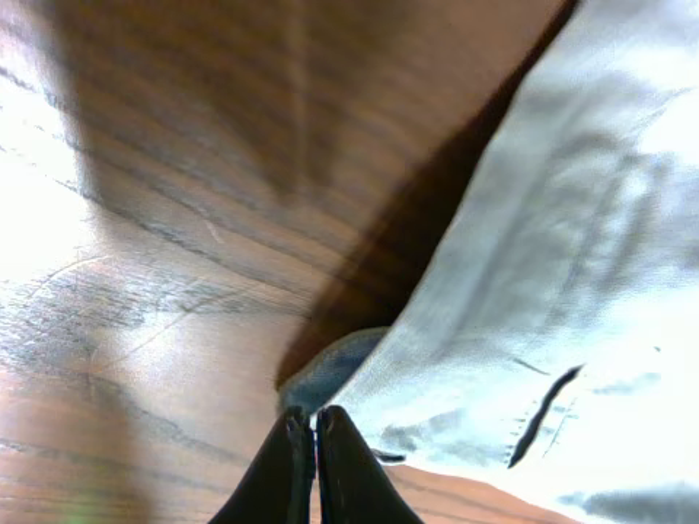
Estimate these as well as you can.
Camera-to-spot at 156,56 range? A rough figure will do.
approx. 0.09 m

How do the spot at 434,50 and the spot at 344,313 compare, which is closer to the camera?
the spot at 434,50

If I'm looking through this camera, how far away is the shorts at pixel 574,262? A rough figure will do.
approx. 0.16 m

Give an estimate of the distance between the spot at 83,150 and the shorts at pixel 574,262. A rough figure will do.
approx. 0.15 m

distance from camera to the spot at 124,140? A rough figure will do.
approx. 0.10 m

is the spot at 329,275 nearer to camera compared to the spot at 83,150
no

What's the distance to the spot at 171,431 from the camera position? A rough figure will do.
approx. 0.15 m

